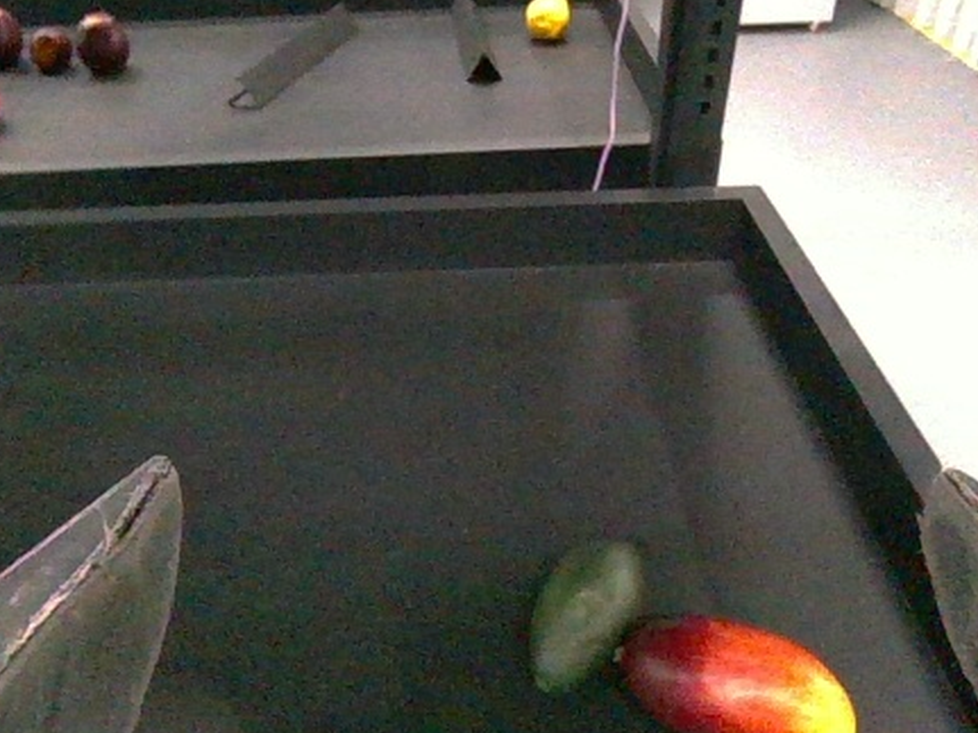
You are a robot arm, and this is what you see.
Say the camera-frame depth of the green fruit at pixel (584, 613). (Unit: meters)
0.495 meters.
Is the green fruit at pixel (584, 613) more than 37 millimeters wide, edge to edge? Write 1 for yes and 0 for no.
1
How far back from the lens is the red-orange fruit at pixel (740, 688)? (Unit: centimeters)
45.5 centimeters.
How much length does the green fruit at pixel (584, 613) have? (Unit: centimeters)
9.6 centimeters.
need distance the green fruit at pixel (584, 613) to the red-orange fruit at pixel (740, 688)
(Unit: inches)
3.5 inches.
